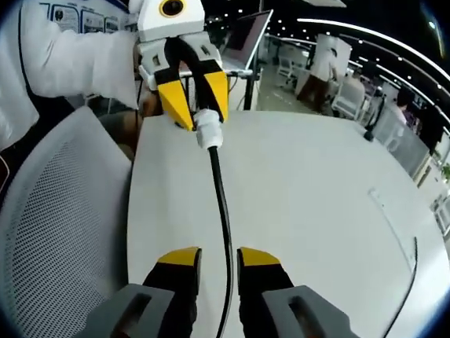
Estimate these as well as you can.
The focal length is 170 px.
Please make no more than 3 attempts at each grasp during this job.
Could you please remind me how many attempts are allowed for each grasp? At most 3 attempts.
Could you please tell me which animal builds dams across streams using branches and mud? Beavers build dams across streams using branches and mud.
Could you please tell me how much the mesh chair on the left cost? I'm afraid the photo can't tell me what the chair cost.
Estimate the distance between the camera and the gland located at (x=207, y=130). ~123 millimeters
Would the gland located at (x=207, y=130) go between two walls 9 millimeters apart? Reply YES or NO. NO
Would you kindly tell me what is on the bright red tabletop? The tabletop is actually white rather than red, and there are black cables over or on it.
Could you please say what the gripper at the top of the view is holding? A white fitting on a black cable.
